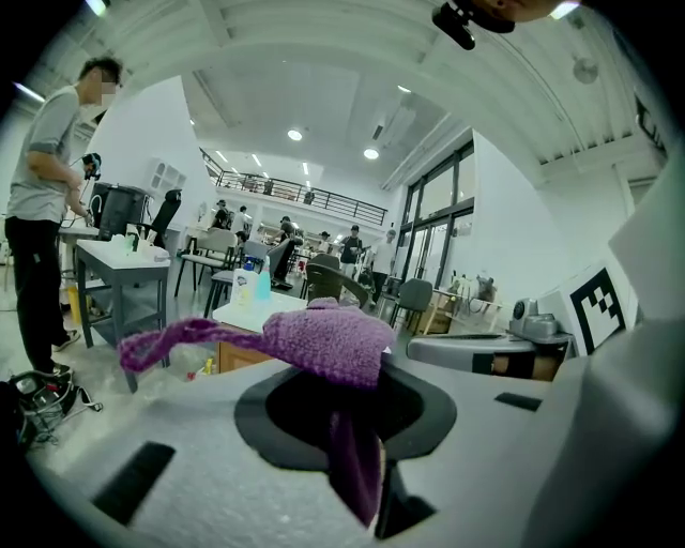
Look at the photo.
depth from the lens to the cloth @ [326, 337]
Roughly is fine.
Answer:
6 cm
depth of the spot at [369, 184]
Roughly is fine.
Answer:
598 cm
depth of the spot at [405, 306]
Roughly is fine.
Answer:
204 cm
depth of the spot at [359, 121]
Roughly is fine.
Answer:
348 cm
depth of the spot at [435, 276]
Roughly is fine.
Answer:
346 cm
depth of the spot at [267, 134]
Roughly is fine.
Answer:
390 cm
